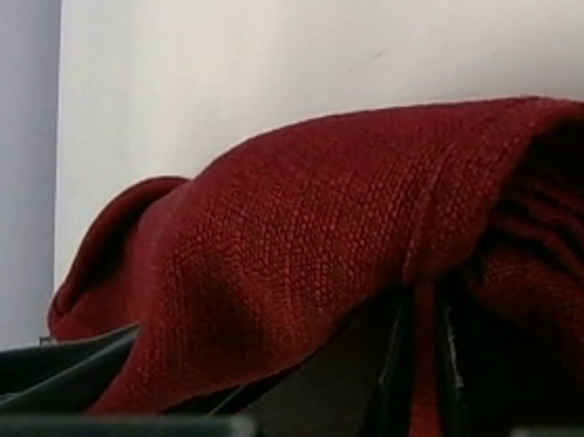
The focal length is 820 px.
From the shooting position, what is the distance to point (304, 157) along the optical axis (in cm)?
12.7

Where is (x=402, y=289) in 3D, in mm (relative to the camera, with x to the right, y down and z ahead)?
(16, 10, 120)

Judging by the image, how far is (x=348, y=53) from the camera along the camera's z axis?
20.8 centimetres

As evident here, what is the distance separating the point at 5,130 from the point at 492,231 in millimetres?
522

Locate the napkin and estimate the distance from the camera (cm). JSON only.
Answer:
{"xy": [390, 222], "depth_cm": 11.4}

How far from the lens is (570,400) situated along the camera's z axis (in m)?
0.09

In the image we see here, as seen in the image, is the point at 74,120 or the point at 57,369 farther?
the point at 74,120

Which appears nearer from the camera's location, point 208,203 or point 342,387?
point 342,387

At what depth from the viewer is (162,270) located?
5.52 inches

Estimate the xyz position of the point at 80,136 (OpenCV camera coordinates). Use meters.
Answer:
(-0.120, -0.048, 0.501)

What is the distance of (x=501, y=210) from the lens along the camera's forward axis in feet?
0.38

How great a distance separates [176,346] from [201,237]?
2.0cm

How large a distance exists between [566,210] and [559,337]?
0.061 ft

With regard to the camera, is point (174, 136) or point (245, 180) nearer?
point (245, 180)

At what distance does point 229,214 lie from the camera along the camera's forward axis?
130 mm

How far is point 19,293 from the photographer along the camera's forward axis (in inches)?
24.51

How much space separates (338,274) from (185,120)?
8.59 inches

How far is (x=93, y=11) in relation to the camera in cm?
46.4
